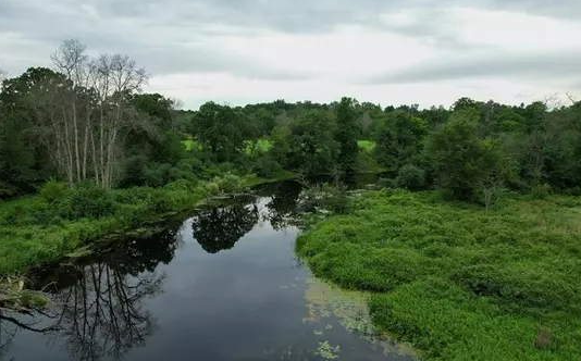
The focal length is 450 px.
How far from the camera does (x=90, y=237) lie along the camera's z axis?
3143 cm

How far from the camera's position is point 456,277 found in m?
21.2

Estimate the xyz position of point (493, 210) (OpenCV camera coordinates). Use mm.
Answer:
(16747, 2470, 36882)

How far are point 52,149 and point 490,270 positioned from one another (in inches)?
1778

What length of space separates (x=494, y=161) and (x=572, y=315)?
25.9 metres

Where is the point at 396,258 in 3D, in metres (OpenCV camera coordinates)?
(5.67, 4.16, 23.87)

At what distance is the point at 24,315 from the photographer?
791 inches

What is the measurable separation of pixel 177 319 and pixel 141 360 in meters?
3.48

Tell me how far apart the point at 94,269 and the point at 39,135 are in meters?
27.4

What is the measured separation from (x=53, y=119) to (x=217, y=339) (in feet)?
106

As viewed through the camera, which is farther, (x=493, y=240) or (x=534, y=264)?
(x=493, y=240)

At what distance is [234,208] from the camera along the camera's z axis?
46.6 m

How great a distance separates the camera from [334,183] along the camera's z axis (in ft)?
194

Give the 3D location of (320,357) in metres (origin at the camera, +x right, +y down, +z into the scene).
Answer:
(1.10, 6.50, 16.40)

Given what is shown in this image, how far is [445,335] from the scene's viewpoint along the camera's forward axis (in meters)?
16.4

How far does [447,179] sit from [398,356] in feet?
93.8

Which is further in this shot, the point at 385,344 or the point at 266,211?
the point at 266,211

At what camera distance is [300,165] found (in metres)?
73.9

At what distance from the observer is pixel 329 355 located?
16.5m

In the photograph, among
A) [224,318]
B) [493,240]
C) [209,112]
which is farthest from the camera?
[209,112]

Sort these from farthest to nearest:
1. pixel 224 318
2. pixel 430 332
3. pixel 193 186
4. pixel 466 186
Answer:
pixel 193 186 > pixel 466 186 > pixel 224 318 > pixel 430 332

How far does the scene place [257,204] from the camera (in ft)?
161

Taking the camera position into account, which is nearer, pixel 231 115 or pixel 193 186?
pixel 193 186
